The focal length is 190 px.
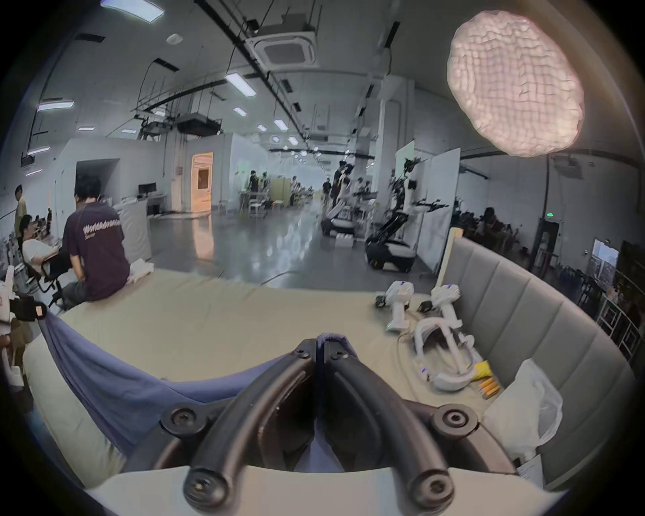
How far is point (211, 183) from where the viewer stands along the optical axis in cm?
589.0

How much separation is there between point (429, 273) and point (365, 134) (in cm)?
581.5

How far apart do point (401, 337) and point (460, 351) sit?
0.775ft

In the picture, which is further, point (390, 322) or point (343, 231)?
point (343, 231)

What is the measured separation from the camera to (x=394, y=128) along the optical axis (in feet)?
15.14

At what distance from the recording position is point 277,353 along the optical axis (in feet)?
1.80

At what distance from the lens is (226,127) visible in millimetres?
5597

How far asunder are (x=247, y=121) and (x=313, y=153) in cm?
290.3

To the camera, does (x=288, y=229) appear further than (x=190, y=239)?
Yes

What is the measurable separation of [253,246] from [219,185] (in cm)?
452.1

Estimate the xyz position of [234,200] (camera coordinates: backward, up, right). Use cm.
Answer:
(-620.8, 208.9, -319.2)

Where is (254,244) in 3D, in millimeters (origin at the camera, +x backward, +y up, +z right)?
(-3229, 253, -1203)

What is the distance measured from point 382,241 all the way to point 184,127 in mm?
7040

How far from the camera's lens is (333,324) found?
718mm

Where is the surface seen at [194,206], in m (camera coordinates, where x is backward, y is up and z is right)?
(-6.036, 1.979, -4.913)

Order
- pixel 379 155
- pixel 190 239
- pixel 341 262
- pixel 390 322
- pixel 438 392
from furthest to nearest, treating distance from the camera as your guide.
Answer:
1. pixel 379 155
2. pixel 190 239
3. pixel 341 262
4. pixel 390 322
5. pixel 438 392

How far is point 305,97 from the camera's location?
17.001 ft

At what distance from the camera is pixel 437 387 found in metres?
0.41

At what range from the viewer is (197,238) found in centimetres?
329.2

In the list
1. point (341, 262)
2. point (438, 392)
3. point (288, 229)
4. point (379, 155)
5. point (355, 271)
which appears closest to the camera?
point (438, 392)

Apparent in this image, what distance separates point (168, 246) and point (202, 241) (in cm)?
68.9

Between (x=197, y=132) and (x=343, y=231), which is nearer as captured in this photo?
(x=343, y=231)

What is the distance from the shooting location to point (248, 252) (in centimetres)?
281.2
